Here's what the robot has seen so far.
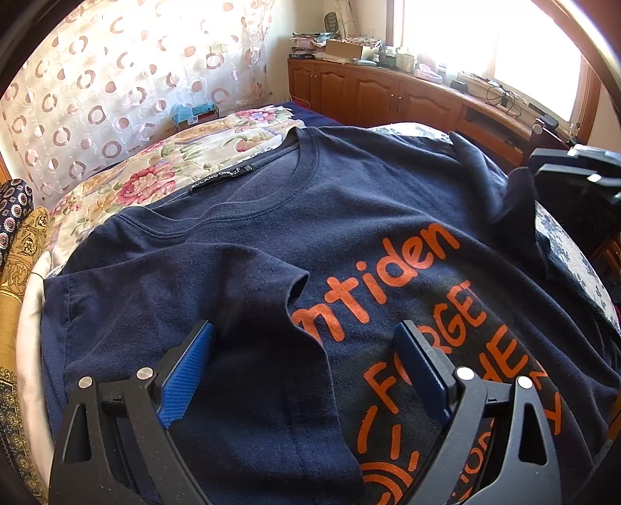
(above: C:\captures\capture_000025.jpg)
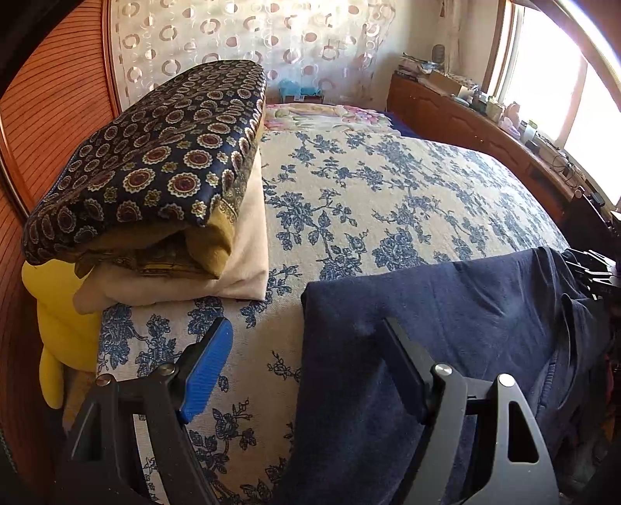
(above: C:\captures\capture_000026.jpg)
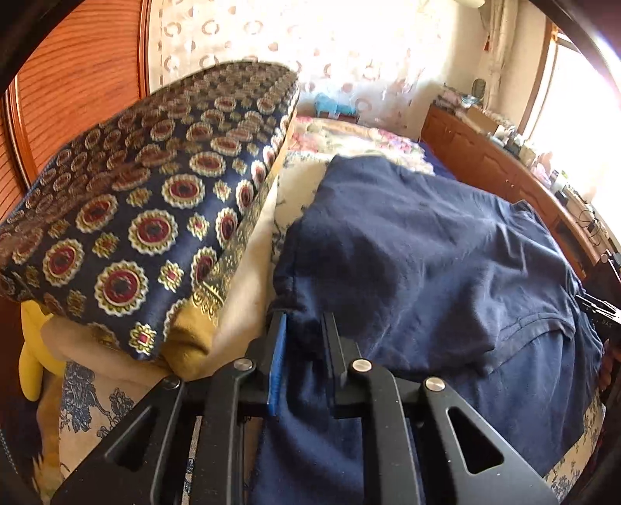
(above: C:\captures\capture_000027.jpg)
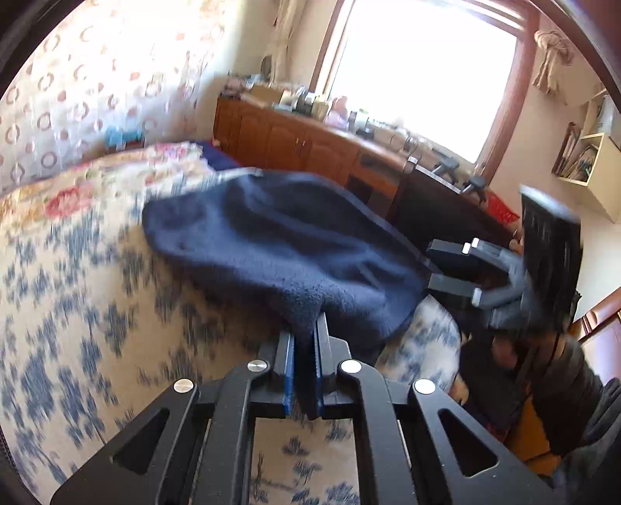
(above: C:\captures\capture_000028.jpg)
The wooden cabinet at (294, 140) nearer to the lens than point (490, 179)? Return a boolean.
False
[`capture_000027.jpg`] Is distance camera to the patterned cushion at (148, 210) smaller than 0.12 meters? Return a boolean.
True
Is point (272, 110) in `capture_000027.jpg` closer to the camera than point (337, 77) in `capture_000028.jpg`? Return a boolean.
True
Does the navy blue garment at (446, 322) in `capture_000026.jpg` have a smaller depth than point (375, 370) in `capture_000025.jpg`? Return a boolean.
False
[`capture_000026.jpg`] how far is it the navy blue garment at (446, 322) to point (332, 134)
~0.293 meters
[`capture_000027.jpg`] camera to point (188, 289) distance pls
~0.067 meters
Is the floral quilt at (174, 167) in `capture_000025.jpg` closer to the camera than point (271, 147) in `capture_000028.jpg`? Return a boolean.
True
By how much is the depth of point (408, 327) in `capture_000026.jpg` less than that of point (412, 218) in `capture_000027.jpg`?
0.048 meters
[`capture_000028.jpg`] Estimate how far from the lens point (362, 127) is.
~1.390 meters
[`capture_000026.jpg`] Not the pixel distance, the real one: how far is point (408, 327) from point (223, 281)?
~0.112 meters
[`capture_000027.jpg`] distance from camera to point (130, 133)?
~0.102 meters
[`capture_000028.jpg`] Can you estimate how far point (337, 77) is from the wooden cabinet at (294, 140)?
~0.736 meters
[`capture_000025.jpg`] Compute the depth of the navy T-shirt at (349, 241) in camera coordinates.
~0.146 meters
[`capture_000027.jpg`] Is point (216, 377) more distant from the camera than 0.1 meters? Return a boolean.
False
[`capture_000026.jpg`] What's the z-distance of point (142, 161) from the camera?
~0.090 meters
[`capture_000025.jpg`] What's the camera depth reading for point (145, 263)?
~0.129 meters
